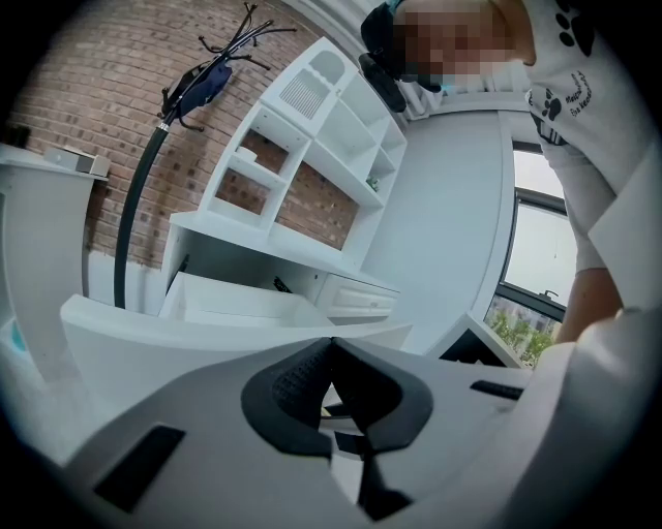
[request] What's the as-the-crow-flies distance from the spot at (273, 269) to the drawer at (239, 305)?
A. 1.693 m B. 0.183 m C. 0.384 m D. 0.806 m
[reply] C.
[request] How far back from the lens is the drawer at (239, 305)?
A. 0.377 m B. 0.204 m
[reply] A.
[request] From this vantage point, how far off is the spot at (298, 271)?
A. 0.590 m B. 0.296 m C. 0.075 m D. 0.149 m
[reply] A.
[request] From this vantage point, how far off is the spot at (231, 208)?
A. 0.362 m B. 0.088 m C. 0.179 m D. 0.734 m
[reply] D.
